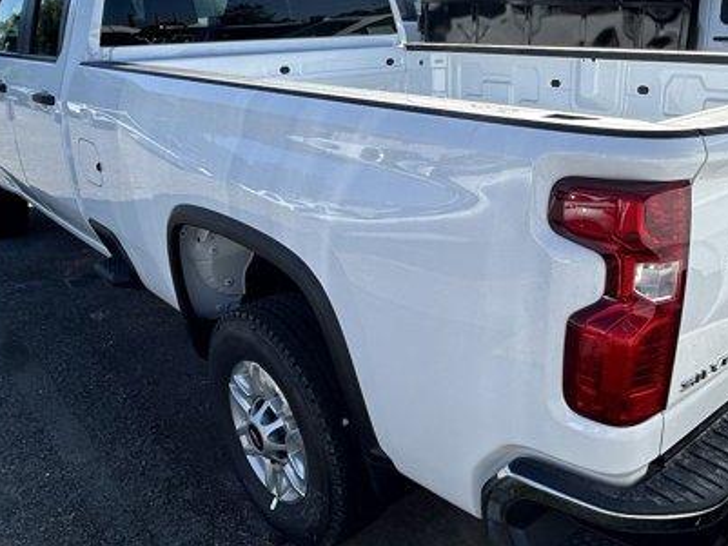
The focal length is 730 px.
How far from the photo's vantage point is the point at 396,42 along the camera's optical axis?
444 cm

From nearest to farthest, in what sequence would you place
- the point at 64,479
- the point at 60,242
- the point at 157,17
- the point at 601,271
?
the point at 601,271 < the point at 64,479 < the point at 157,17 < the point at 60,242

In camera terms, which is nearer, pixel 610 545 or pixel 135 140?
pixel 610 545

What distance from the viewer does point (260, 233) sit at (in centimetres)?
224

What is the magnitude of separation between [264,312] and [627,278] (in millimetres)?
1306

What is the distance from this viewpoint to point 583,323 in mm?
1401

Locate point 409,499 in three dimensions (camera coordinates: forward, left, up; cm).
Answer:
(288, -18, -87)

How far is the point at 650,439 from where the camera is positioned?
1503 millimetres

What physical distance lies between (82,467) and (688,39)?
829cm

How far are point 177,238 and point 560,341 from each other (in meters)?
1.83

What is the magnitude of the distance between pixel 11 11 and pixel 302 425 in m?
3.66

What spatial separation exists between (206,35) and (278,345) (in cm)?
222

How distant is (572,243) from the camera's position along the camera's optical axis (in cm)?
138

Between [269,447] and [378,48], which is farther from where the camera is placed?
[378,48]

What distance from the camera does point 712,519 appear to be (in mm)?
1514

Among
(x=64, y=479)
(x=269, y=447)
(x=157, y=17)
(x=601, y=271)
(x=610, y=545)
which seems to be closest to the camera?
(x=601, y=271)

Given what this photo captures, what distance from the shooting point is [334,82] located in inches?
165

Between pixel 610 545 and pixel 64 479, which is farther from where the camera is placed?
pixel 64 479

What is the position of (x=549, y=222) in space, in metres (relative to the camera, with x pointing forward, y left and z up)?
(1.40, -0.36, 0.10)

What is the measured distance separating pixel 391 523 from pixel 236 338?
919 mm

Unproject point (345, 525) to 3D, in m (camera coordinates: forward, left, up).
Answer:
(2.36, 0.05, -0.78)

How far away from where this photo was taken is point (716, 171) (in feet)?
4.47

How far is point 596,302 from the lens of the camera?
4.59 feet
